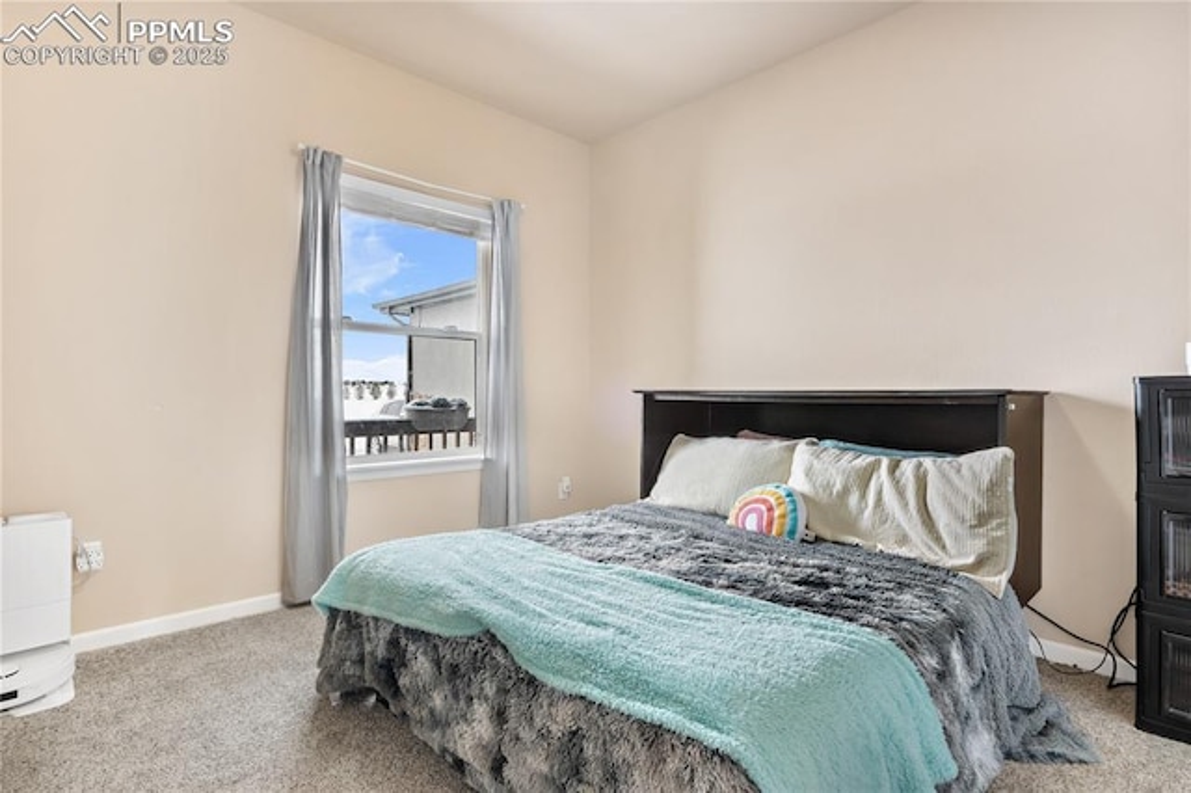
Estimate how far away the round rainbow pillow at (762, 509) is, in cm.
222.1
